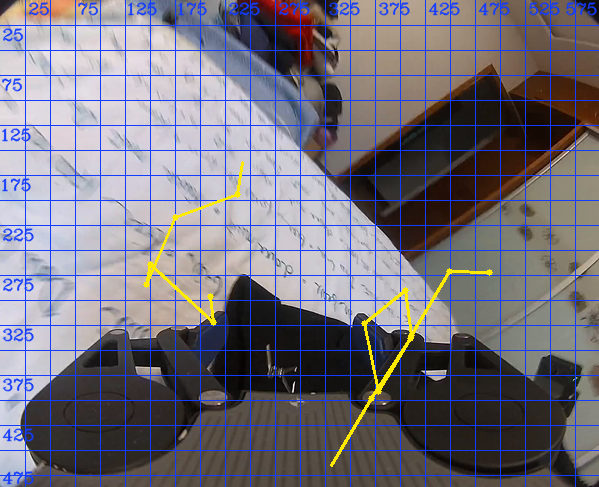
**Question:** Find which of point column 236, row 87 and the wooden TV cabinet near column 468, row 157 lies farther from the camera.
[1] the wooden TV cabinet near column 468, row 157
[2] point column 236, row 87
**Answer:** 1

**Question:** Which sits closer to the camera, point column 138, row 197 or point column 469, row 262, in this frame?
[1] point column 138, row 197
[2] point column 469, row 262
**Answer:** 1

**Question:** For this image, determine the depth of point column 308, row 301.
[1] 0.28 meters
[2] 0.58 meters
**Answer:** 1

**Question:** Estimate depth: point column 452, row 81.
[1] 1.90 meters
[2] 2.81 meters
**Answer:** 1

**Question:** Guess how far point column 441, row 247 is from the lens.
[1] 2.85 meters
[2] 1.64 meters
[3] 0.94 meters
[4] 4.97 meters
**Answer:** 2

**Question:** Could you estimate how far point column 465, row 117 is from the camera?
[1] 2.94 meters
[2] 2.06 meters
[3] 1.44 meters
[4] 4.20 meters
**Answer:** 1

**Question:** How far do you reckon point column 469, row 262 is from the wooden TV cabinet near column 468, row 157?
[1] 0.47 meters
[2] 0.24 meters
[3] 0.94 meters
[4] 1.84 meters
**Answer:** 4

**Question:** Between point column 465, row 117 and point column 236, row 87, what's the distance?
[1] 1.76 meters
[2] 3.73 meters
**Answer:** 2

